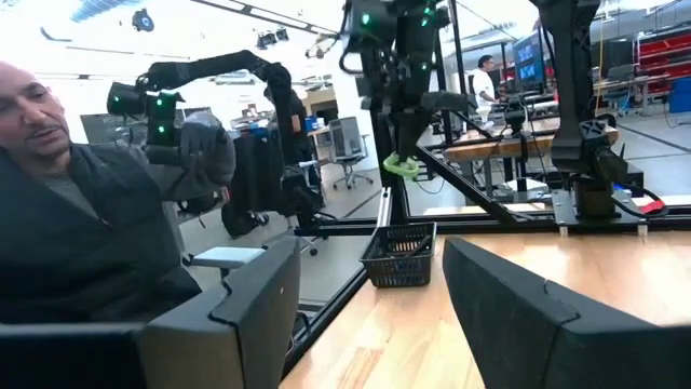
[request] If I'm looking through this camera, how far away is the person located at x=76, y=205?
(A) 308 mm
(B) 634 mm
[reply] B
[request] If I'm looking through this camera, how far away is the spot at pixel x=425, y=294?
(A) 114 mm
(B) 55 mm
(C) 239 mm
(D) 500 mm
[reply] D
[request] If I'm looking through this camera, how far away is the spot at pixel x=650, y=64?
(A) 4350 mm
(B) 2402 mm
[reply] A
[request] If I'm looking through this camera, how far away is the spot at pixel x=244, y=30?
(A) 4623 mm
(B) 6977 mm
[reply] A
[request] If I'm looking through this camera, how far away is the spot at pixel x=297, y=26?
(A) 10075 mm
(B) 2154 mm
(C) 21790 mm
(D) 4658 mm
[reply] D
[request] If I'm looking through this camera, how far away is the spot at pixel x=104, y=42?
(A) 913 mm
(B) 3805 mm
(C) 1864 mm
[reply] B
